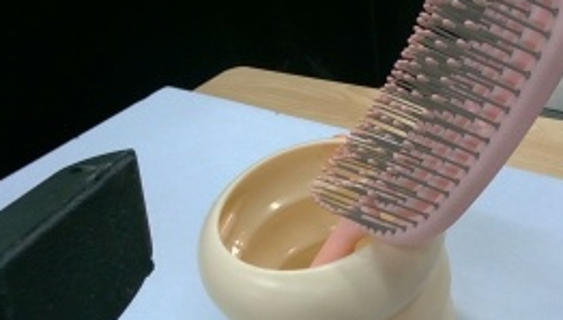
How far apart are point <329, 273> and point <84, 222> in real space, point to point? Round it.
Answer:
roughly 10cm
How far apart are point <495, 147> and point <112, 76> in real space, point to point? Round it.
Answer:
roughly 123cm
How far apart are point <308, 273> and point <327, 295> in real space, point to point? Round it.
Answer:
roughly 1cm
Need depth of point <327, 295> from the camera. Round it.
Answer:
roughly 15cm
How far is point <267, 288> from where the picture was taken? Round it.
Answer:
roughly 16cm
